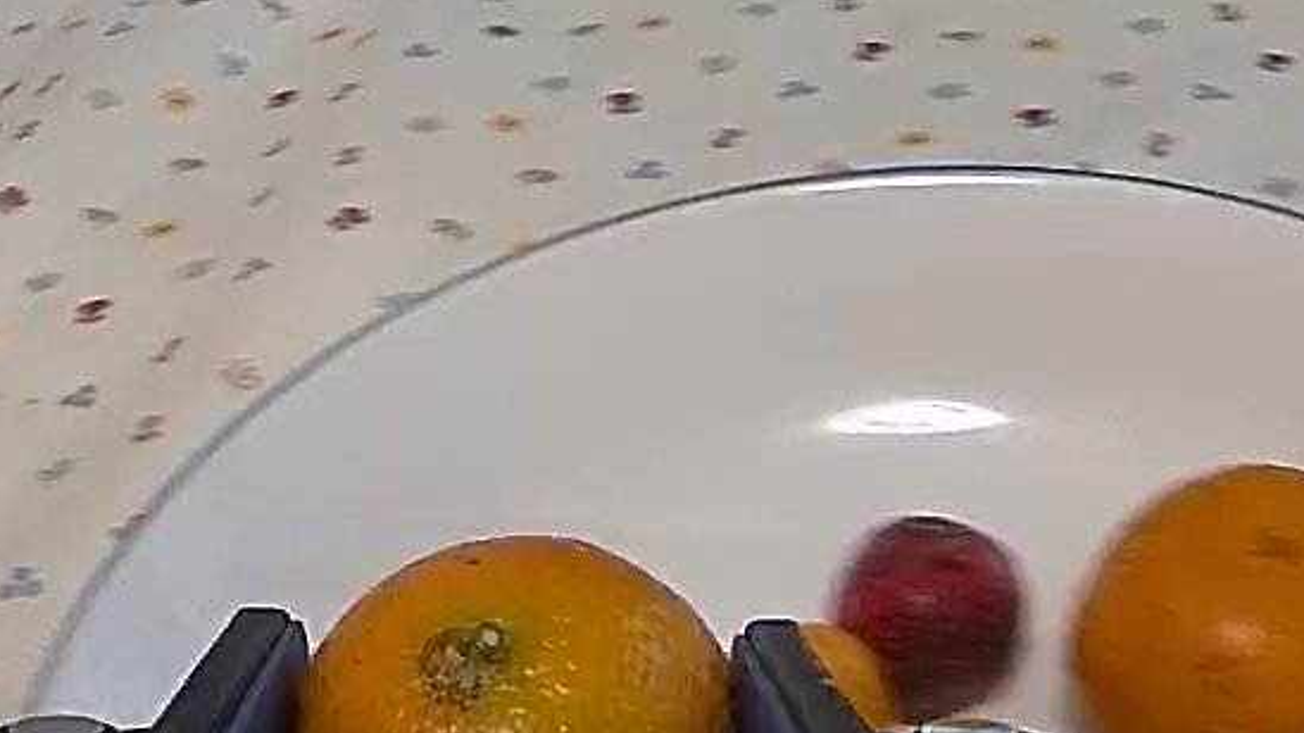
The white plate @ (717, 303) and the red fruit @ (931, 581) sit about 5.7 centimeters from each other.
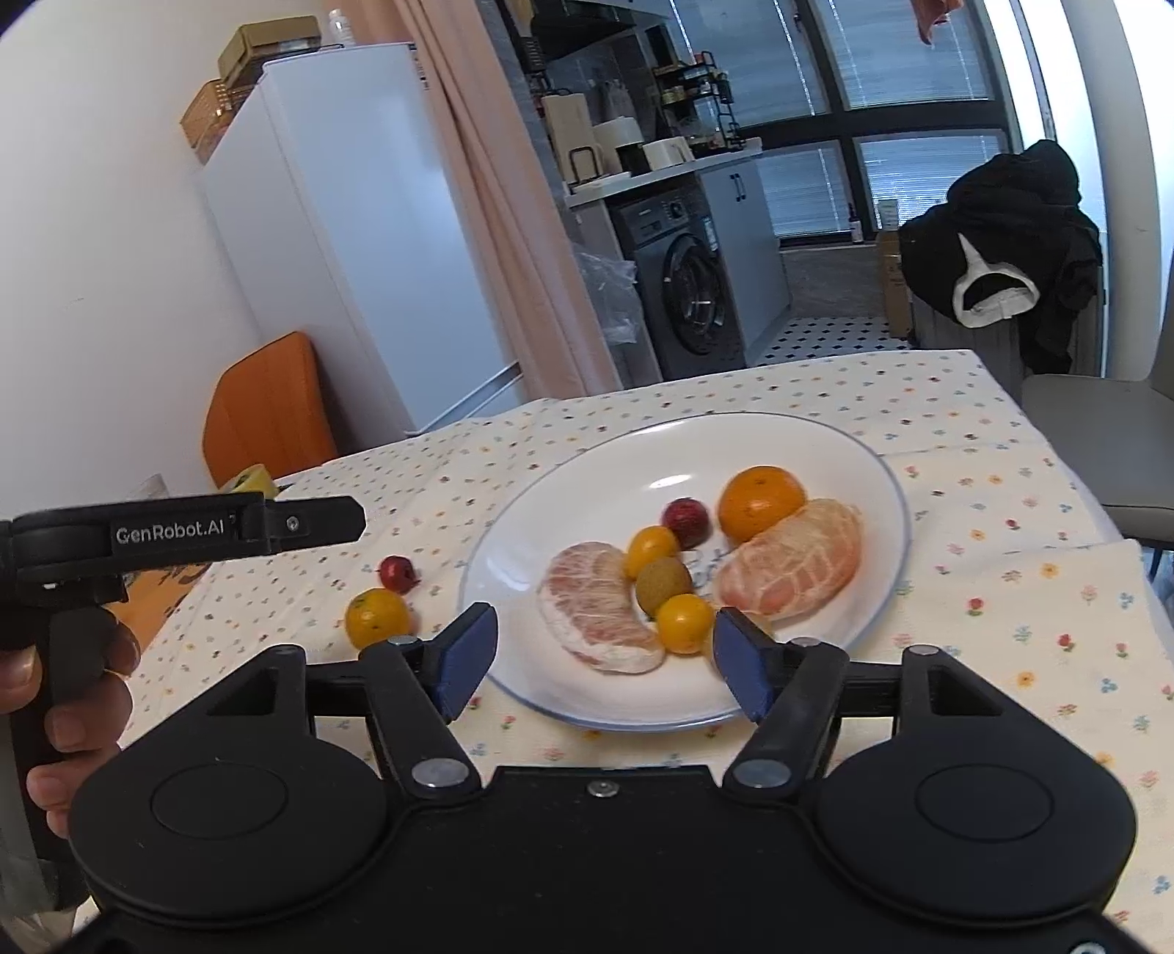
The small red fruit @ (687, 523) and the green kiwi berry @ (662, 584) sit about 4.5 centimeters from each other.
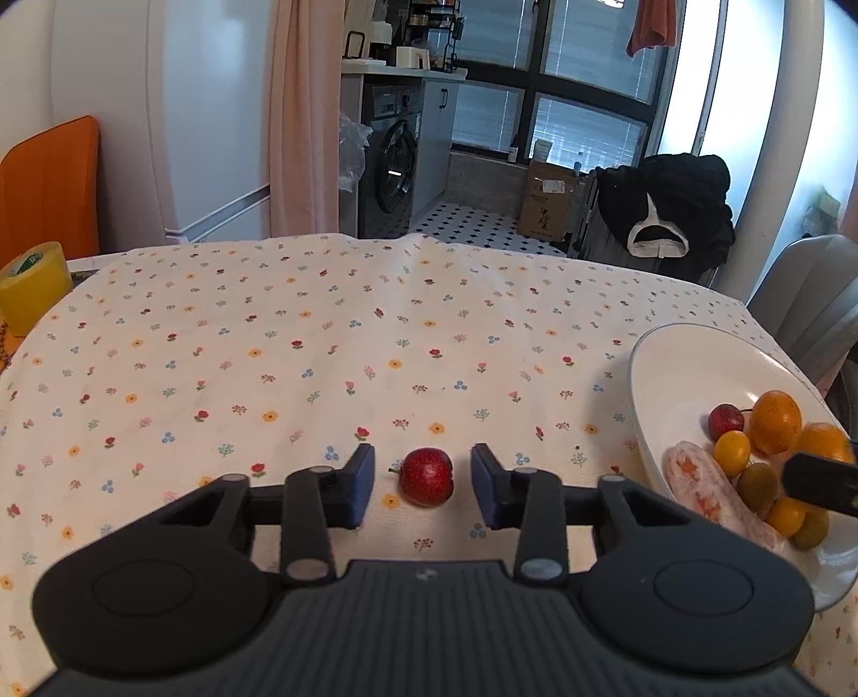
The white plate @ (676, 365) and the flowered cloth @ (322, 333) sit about 22.1 centimeters from each other.
